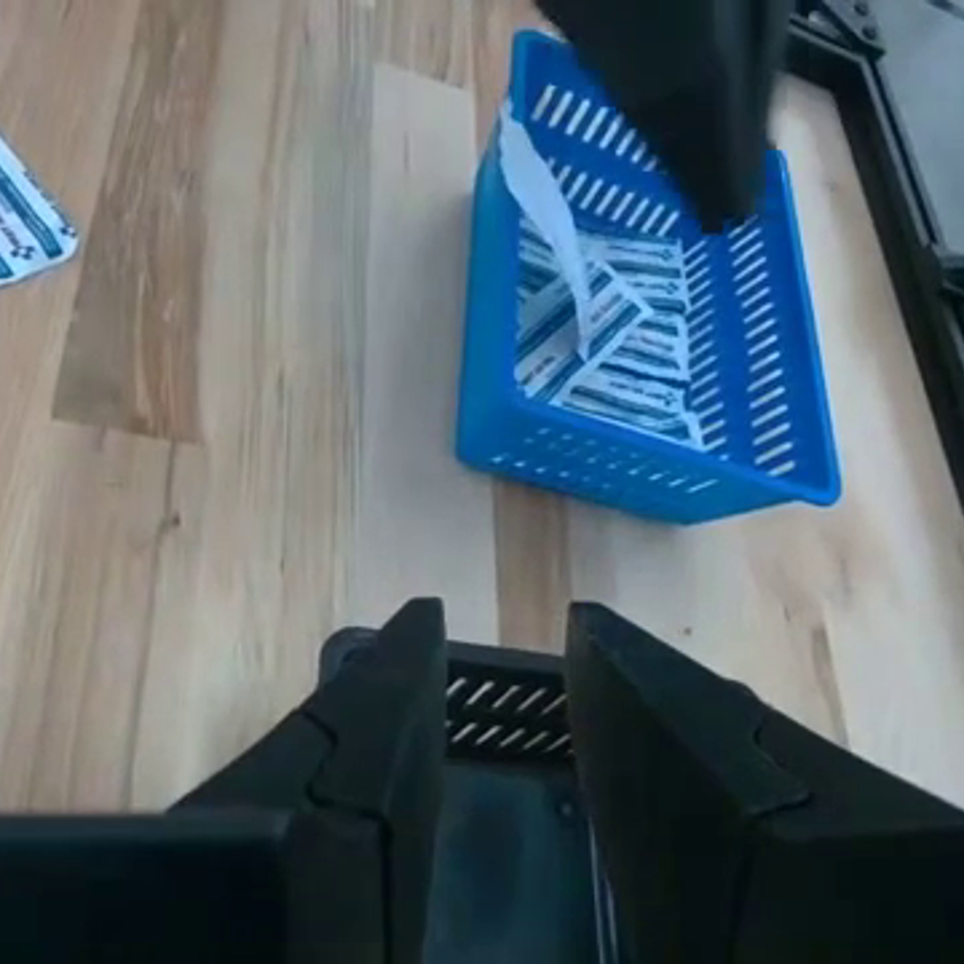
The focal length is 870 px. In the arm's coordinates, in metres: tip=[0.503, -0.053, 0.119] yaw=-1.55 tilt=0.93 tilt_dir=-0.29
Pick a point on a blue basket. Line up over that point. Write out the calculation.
Blue basket: pixel (654, 306)
Spot straight below the gripper: (265, 792)
Error right in the picture ≈ 0.130 m
Error up in the picture ≈ 0.184 m
Picture right, in the arm's axes = (cos(yaw), sin(yaw)) = (cos(-1.55), sin(-1.55)) = (0.021, -1.000)
Picture up, in the arm's axes = (-sin(yaw), cos(yaw)) = (1.000, 0.021)
Move = error right × picture right + error up × picture up = 0.130 × (0.021, -1.000) + 0.184 × (1.000, 0.021) = (0.187, -0.126) m
Target = tip + move = (0.503, -0.053) + (0.187, -0.126) = (0.690, -0.179) m
Length of the move = √(0.187² + (-0.126)²) = 0.225 m
Already lined up (within 0.02 m)? 0.225 ≥ 0.02, so no
